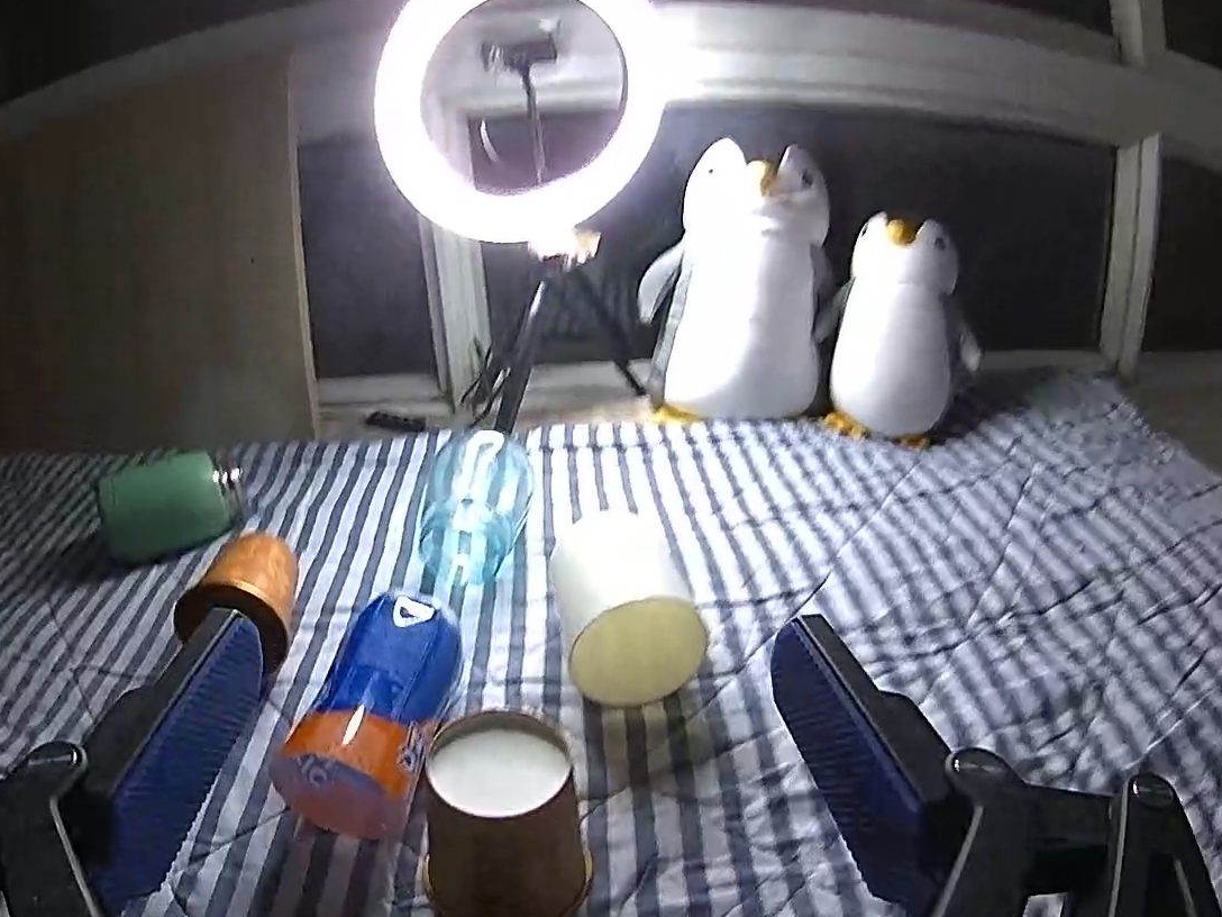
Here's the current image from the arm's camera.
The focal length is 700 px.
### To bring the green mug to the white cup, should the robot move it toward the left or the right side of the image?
right

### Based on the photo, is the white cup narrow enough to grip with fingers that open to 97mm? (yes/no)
yes

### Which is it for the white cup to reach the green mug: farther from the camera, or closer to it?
farther

